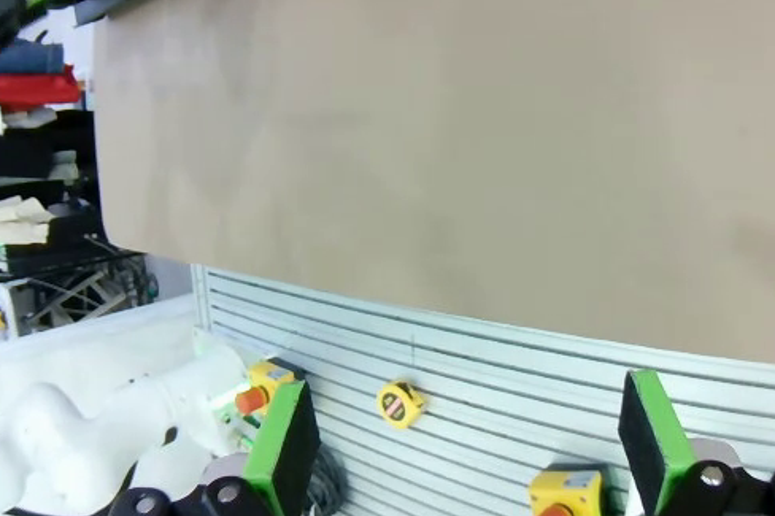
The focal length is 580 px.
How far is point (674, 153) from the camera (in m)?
0.363
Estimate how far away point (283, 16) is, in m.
0.552
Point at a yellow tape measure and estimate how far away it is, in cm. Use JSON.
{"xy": [400, 404], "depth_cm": 70.5}
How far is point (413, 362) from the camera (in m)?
0.709
